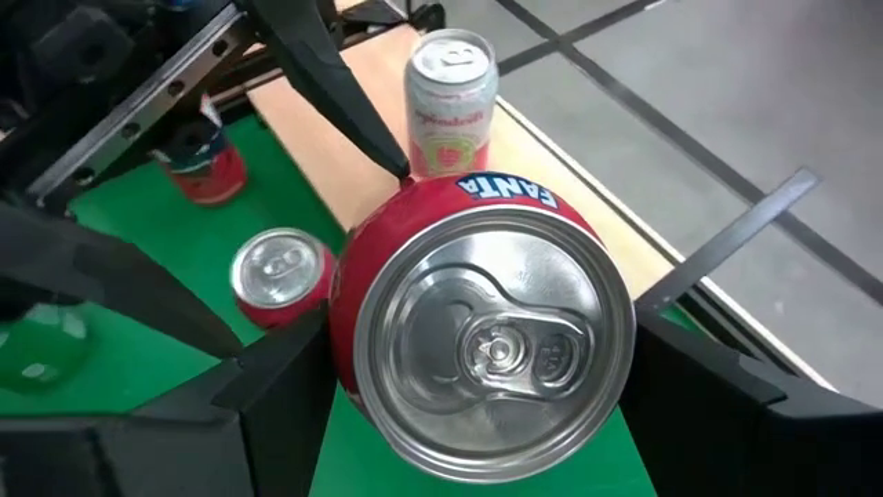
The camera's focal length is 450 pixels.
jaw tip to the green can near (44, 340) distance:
36.2 cm.
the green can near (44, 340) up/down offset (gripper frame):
11.9 cm down.
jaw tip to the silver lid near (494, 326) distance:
2.8 cm.
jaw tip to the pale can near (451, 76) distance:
22.3 cm.
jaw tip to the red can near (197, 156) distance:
35.7 cm.
